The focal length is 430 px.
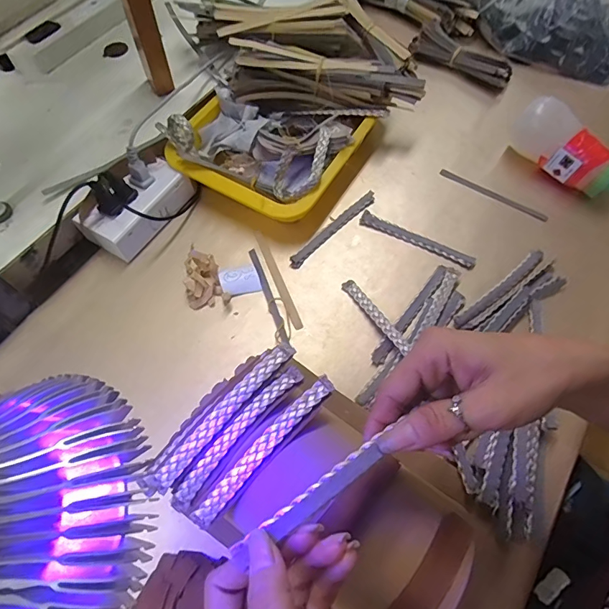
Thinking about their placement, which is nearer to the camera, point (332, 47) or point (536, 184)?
point (536, 184)

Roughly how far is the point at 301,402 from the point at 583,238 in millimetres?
404

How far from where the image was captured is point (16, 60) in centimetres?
57.2

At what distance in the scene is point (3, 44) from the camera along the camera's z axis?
1.889 ft

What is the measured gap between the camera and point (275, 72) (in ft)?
1.750

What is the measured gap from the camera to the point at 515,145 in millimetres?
524

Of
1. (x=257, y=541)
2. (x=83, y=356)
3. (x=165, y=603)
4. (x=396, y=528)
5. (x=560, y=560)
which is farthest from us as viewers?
(x=83, y=356)

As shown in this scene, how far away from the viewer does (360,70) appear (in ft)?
1.708

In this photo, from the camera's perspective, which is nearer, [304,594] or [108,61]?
[304,594]

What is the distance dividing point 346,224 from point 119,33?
438 millimetres

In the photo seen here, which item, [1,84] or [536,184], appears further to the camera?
[1,84]

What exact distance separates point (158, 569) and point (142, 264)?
0.299 meters

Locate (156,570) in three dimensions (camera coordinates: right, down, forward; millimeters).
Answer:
(-119, 215, 349)

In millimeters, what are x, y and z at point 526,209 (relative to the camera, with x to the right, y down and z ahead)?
(258, -111, 502)

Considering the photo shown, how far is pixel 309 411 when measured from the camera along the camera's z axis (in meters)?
0.298

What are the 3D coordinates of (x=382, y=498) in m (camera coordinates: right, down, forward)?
(0.050, 0.124, 0.275)

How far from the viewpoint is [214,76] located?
554 millimetres

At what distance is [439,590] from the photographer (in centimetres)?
25.3

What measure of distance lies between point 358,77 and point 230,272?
0.902 feet

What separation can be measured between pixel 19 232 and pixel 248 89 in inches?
12.50

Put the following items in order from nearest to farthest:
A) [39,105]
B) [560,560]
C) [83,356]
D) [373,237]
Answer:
[560,560]
[83,356]
[373,237]
[39,105]

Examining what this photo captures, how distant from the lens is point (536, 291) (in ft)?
1.461

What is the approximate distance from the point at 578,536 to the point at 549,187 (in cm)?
37.0
